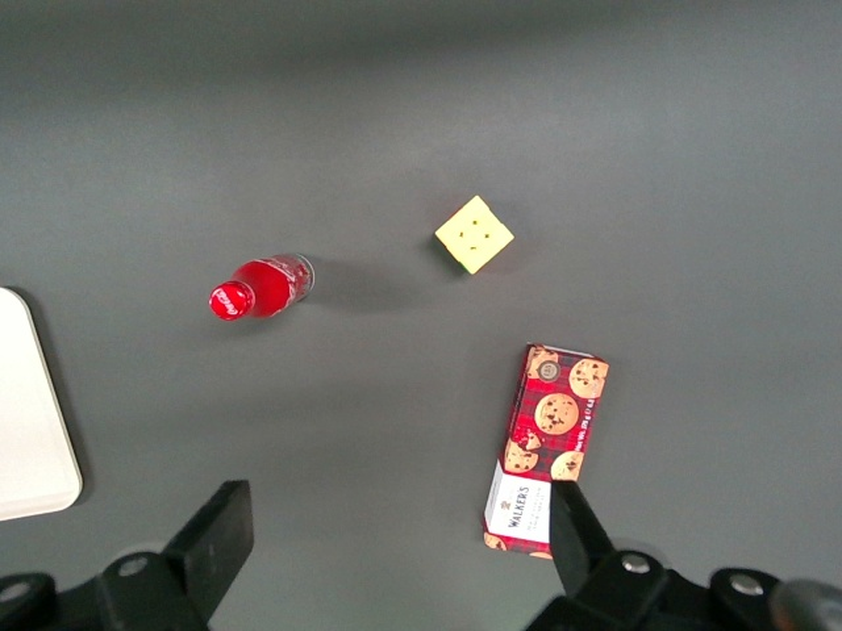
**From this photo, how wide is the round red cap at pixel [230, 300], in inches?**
1.3 inches

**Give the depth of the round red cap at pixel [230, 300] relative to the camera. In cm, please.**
37.5 centimeters

